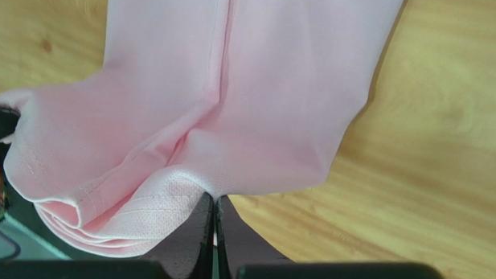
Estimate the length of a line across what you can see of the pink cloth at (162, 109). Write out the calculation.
Real span ≈ 22.0 cm
Endpoints: (17, 109), (359, 109)
Span in pixels = 359 - 17 = 342 px
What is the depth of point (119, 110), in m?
0.280
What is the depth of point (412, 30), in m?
0.205
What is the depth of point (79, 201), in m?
0.173
